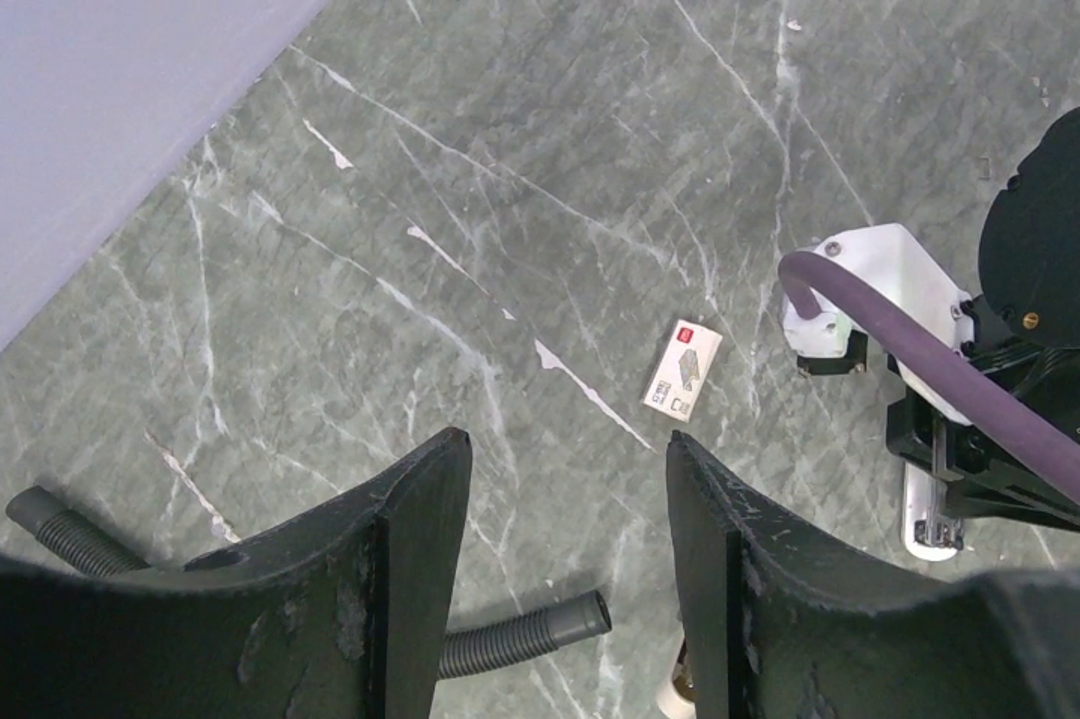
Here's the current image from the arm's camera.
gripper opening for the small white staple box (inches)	1.1
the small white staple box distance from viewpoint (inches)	14.7
